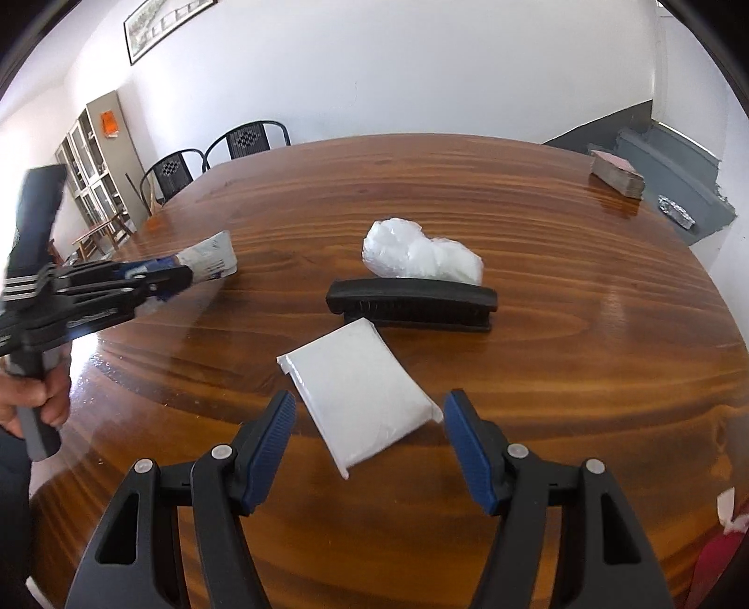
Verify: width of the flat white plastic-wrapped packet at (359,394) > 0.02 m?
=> yes
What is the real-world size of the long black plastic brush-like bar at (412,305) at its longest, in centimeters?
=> roughly 10 cm
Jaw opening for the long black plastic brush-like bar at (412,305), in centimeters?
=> roughly 3 cm
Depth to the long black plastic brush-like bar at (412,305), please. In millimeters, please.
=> roughly 163 mm
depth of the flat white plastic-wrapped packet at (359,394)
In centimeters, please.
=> roughly 13 cm
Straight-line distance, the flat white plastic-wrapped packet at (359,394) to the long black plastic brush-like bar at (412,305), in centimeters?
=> roughly 6 cm
